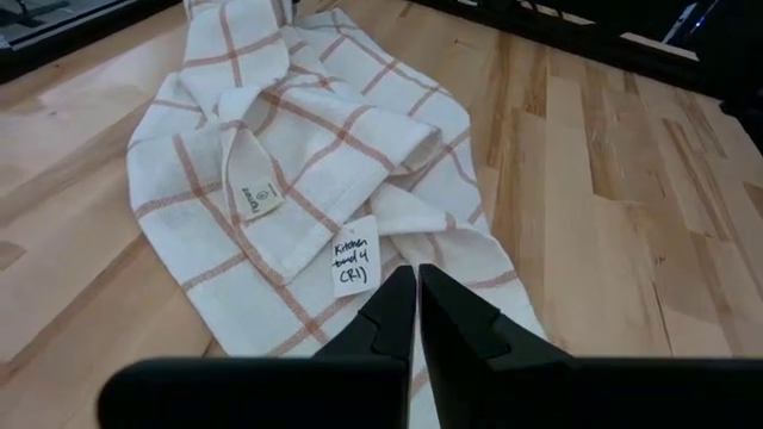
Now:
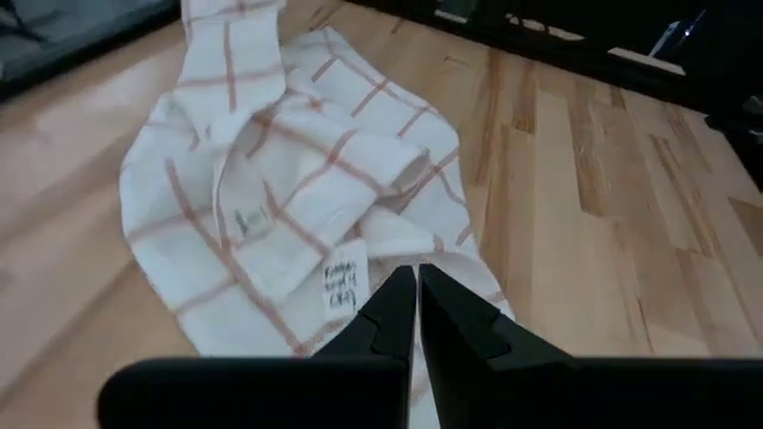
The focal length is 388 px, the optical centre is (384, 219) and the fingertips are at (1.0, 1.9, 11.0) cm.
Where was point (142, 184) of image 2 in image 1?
[150, 160]
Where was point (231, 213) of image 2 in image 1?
[240, 190]
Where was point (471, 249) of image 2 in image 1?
[483, 228]
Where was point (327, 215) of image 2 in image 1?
[337, 192]
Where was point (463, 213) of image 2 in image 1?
[474, 193]
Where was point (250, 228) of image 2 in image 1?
[260, 204]
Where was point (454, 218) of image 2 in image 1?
[466, 197]
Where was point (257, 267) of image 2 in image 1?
[267, 243]
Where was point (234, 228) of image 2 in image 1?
[243, 203]
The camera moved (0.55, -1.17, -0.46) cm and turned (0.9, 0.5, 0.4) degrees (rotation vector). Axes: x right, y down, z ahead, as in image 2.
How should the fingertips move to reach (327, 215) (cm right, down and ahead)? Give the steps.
Match in image 1: (337, 192)
Lens distortion: small
Without the rotation = (337, 192) rotated by (-0.9, -0.5, -0.4) degrees = (333, 198)
Shift in y = 198 − 215 = -17 px
Pixels from centre = 198 − 219 = -21 px
Depth = (focal length × move down − pixels from centre × move ahead) ÷ shift = (388 × (-1.17) − (-21) × (-0.46)) ÷ (-17) = (-453.96 − 9.66) ÷ (-17) = -463.62 ÷ (-17) = 27.3 cm
Right of the camera = (x − centre x) × depth ÷ focal length = (327 − 384) × 27.3 ÷ 388 = -4.0 cm
Down from the camera = (y − centre y) × depth ÷ focal length = (215 − 219) × 27.3 ÷ 388 = -0.3 cm
Offset = (right, down, depth) − fingertips = (-4.0, -0.3, 27.3) − (1.0, 1.9, 11.0) = (-5.0, -2.2, 16.3) cm
Would closing now pinch that exact spot? no
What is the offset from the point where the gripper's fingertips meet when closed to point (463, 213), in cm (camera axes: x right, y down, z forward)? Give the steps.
Match in image 1: (474, 193)
Lens distortion: small, but the shift is too small to rely on once the turn is undone
Depth ≈ 32.4 cm
Right of the camera = (x − centre x) × depth ÷ focal length = (463 − 384) × 32.4 ÷ 388 = 6.6 cm
Down from the camera = (y − centre y) × depth ÷ focal length = (213 − 219) × 32.4 ÷ 388 = -0.5 cm
Offset = (right, down, depth) − fingertips = (6.6, -0.5, 32.4) − (1.0, 1.9, 11.0) = (5.6, -2.4, 21.4) cm
Would closing now pinch that exact spot? no
